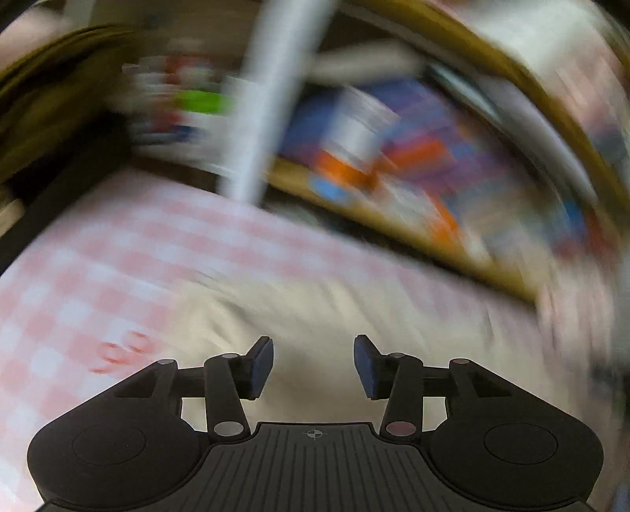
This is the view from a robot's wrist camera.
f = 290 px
Q: Let me know the depth of the surface at (543, 292).
A: approx. 18.2 inches
Q: Is the distance from the camera to the surface at (381, 263) greater than the distance to the surface at (73, 333)?
A: yes
Q: How far away does the surface at (218, 347) sit from the point where this was shot?
A: approx. 8.5 inches
